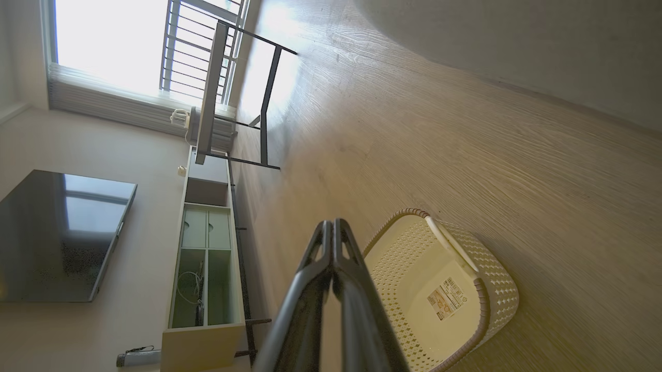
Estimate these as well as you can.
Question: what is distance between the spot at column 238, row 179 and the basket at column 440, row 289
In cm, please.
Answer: It's about 250.4 cm.

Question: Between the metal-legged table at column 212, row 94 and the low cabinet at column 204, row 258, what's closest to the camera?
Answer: The metal-legged table is nearer the lens.

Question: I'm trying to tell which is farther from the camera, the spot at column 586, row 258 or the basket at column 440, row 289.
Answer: The basket at column 440, row 289 is deeper.

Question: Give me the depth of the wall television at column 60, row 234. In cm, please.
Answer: 153.1 cm or so.

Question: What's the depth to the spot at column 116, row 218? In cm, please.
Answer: Roughly 181.1 cm.

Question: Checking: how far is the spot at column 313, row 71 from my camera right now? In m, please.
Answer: 1.377 m or so.

